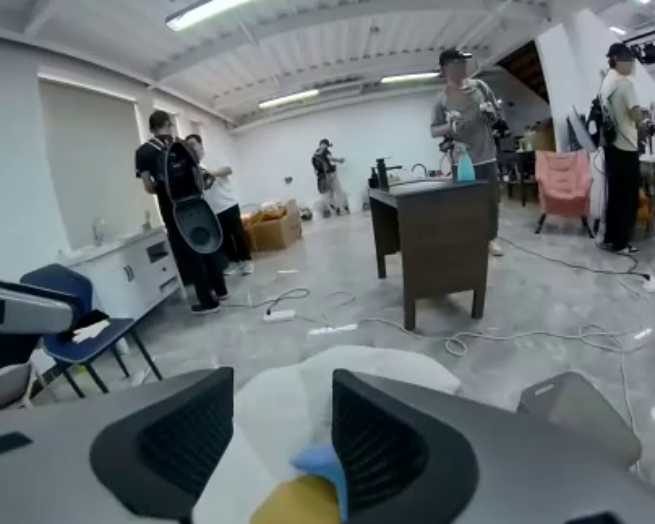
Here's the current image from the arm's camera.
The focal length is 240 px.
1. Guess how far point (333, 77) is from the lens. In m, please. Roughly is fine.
About 3.7 m
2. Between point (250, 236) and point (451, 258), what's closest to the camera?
Point (451, 258)
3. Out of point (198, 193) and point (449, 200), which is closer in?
Point (449, 200)
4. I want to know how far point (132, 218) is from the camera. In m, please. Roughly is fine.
About 2.2 m
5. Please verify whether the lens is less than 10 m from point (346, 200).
Yep
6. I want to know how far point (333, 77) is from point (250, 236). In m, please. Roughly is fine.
About 3.1 m
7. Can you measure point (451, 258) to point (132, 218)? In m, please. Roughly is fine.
About 3.0 m
